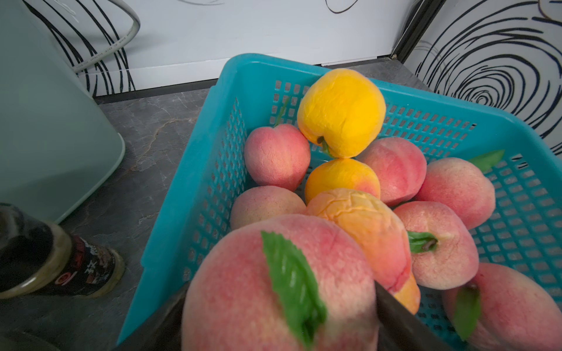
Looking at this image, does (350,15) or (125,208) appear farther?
(350,15)

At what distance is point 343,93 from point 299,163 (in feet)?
0.24

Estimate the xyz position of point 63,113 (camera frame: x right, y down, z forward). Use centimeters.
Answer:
(-17.0, -4.7, 15.4)

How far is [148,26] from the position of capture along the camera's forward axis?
285 millimetres

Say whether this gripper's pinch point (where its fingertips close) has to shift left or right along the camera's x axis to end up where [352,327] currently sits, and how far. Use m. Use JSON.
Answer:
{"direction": "right", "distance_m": 0.026}

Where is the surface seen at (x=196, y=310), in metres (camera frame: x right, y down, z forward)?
(-0.027, 0.041, 0.065)

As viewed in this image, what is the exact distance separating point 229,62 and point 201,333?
20.3 centimetres

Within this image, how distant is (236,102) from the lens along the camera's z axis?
0.20 meters

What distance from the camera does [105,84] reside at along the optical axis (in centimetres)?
30.0

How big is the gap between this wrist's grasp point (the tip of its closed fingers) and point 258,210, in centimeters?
7.0

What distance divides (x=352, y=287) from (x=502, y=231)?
0.889 ft

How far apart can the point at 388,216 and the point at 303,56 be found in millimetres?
415

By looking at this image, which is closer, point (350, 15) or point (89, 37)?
point (89, 37)

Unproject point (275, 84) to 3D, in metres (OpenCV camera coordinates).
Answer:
(-0.004, -0.097, 0.220)

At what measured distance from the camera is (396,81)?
0.44m

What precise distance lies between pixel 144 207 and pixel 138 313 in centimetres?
15.3

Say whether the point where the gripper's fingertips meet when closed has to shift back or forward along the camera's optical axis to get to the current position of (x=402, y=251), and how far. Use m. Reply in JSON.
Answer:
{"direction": "forward", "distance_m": 0.019}

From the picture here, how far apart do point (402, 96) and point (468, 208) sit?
5.23 inches

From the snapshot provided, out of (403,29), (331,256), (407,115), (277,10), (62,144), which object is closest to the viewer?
(331,256)

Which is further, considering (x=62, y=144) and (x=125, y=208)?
(x=125, y=208)

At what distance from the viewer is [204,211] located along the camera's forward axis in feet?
0.45

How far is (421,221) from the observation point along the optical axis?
187 millimetres

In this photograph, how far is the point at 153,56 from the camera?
0.31 m

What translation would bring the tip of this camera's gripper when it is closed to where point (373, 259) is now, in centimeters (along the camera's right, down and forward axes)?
(5.3, -0.7, 1.5)

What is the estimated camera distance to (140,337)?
0.06 metres

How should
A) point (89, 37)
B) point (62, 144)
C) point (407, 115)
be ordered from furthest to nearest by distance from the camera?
point (89, 37)
point (407, 115)
point (62, 144)

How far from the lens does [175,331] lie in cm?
7.4
